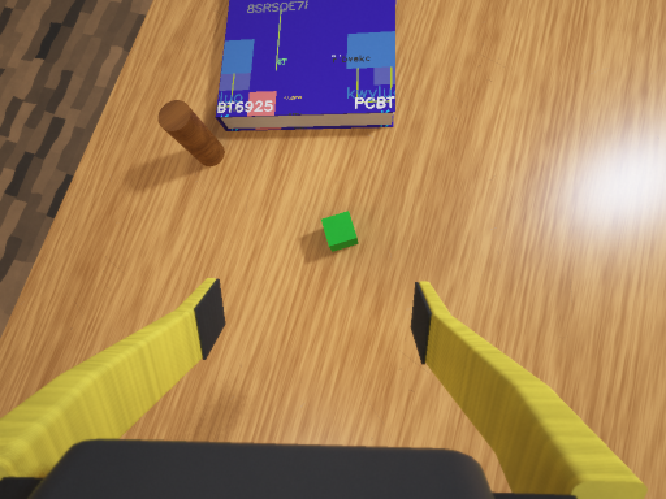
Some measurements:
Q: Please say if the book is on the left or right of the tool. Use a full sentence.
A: Relative to the end effector, the book falls on the left.
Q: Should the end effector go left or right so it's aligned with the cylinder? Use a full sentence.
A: The lateral correction needed for the cylinder is to the left.
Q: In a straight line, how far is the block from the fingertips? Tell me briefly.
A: Distance from the fingertips to the block: 11.3 cm.
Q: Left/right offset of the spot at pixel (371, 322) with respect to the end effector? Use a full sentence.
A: The arm's lateral step to align the jaws with the spot at pixel (371, 322) is 3.2 cm to the right.
